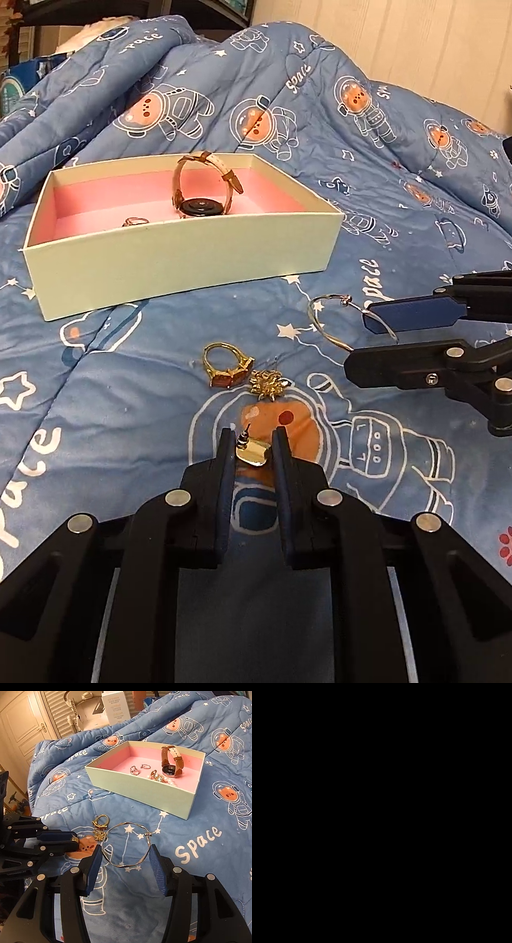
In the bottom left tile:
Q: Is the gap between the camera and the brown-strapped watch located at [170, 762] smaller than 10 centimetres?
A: no
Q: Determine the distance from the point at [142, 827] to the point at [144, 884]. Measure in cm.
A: 7.4 centimetres
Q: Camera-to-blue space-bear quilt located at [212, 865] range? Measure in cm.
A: 10.3 centimetres
